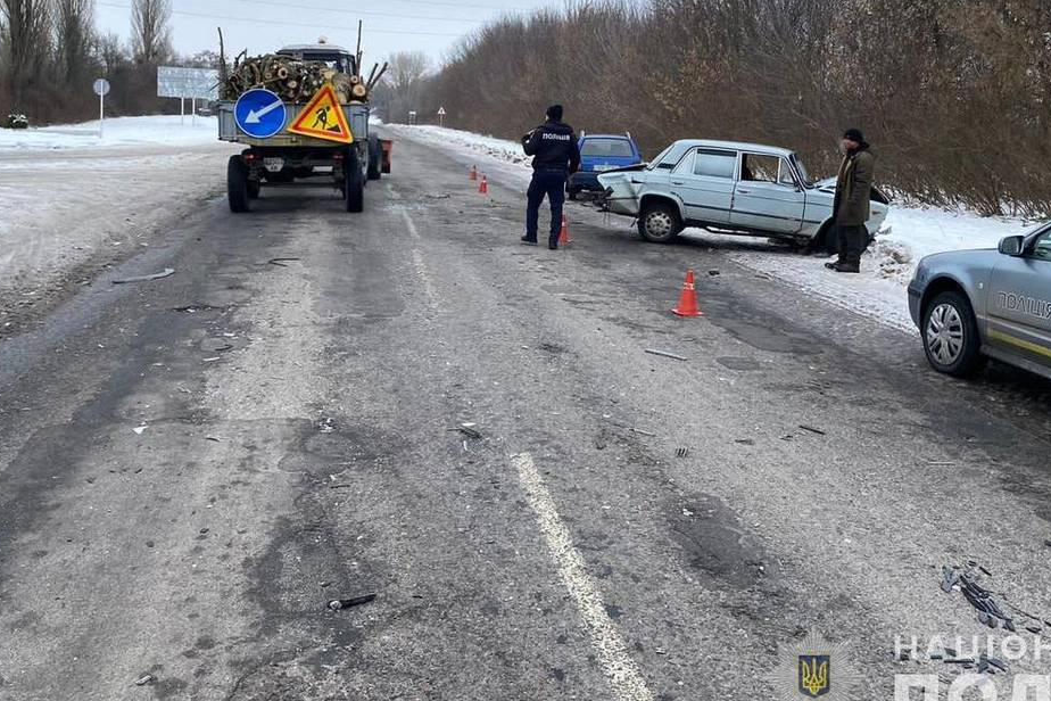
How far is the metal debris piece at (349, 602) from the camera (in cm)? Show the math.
Edges: (327, 607), (376, 598)
Actual span ≈ 18.9 cm
Apparent span = √((376 - 327)² + (607 - 598)²) = 50 px
Focal length ≈ 950 px
Depth = focal length · actual span / apparent span = 950 · 18.9 / 50 = 359.1 cm
